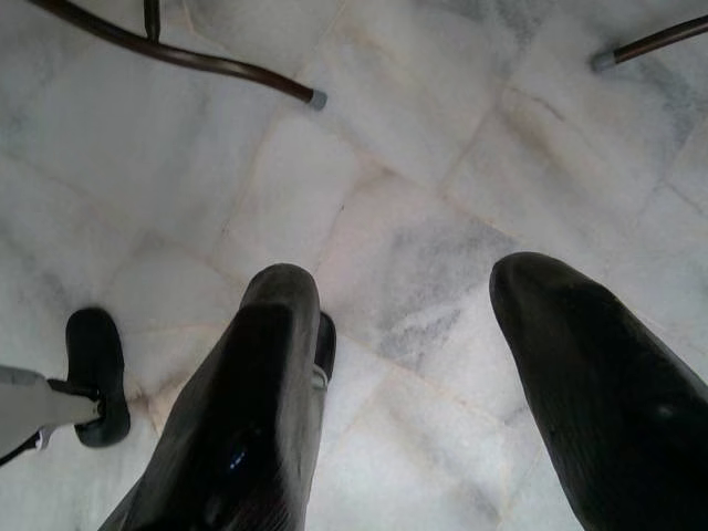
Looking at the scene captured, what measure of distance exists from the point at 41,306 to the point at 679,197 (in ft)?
3.18

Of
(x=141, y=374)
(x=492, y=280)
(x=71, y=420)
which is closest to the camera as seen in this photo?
(x=492, y=280)

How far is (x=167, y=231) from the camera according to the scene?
65.7 centimetres

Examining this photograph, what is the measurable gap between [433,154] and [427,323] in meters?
0.25

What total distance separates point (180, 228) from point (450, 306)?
1.356 feet

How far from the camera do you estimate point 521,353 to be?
8.9cm

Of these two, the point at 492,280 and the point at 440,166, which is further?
the point at 440,166

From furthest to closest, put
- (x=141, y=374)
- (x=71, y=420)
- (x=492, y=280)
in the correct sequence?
(x=141, y=374) > (x=71, y=420) > (x=492, y=280)

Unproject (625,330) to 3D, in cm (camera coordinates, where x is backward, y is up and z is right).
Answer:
(-6.7, -1.1, 4.0)

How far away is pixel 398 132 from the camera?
67.6cm

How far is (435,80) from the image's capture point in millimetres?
684

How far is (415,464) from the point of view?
2.137 ft

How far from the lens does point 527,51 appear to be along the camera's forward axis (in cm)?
69.2

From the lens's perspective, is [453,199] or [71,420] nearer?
[71,420]

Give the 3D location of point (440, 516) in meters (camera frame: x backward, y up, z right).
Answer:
(-0.649, -0.378, 0.122)

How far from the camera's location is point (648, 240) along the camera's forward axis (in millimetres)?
683

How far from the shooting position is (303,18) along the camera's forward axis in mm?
682

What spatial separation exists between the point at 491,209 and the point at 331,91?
29.9 centimetres

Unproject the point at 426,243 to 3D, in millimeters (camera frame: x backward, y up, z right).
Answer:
(-667, 18, 103)

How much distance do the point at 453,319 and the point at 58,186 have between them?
61.4 centimetres

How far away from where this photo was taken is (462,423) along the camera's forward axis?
25.80 inches

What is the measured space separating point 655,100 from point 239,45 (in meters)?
0.64
